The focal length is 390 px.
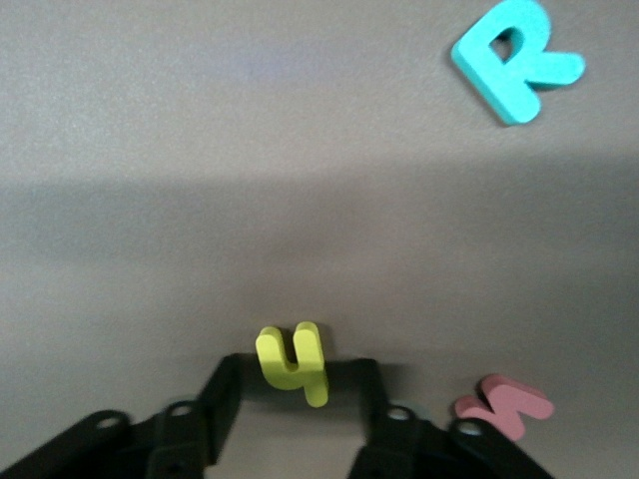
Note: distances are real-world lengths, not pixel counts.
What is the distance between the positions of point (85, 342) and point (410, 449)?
135 millimetres

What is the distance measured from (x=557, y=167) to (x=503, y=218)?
0.95 inches

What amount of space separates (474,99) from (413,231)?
4.8cm

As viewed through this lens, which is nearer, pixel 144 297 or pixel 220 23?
pixel 220 23

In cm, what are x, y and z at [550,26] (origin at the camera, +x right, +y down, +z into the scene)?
(7.2, -6.9, 12.1)

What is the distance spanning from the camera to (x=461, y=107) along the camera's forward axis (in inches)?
5.06

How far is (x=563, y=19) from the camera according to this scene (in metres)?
0.121

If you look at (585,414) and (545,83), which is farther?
(585,414)

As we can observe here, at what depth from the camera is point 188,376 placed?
15.9cm

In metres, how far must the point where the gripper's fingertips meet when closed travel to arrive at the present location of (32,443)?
0.122

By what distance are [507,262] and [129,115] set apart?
14.5cm

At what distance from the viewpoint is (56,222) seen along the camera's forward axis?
145 mm

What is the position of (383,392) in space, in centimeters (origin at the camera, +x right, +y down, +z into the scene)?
(2.1, 5.0, 13.1)

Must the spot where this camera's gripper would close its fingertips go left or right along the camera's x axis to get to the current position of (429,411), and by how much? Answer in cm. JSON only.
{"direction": "right", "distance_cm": 5.4}

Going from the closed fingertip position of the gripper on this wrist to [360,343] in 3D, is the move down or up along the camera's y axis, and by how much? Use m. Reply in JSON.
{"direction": "up", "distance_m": 0.023}

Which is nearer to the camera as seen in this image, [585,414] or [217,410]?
[217,410]

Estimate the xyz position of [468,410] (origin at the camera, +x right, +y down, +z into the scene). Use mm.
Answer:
(57, 65, 149)

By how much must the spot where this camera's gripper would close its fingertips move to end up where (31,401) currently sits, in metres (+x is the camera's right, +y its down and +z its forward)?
(-0.116, 0.006, 0.002)

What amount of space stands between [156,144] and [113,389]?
105 millimetres

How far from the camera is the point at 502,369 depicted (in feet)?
0.497

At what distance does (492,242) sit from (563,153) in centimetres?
3.8

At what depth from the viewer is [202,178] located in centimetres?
13.8

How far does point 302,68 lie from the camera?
0.419 feet

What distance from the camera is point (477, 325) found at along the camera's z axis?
0.483ft

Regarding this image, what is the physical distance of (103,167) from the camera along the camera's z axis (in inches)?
5.48
